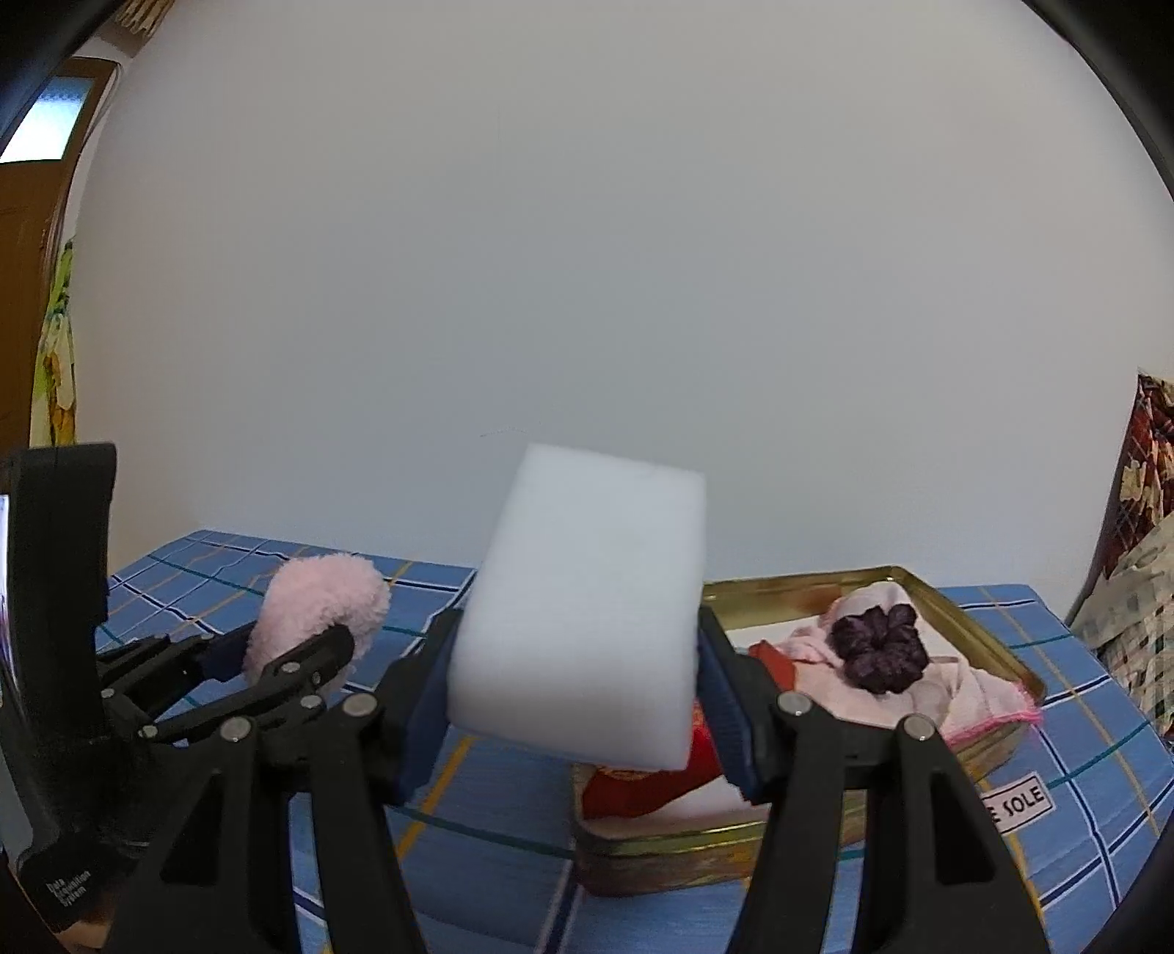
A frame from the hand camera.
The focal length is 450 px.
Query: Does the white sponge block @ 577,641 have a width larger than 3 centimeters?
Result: yes
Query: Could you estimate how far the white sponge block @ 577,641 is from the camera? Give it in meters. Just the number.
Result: 0.098
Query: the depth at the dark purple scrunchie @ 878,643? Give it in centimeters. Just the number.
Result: 19.0
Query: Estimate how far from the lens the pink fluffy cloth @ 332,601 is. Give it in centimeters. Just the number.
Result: 18.7
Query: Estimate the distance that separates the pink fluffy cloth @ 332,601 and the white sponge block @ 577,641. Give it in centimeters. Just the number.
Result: 14.7
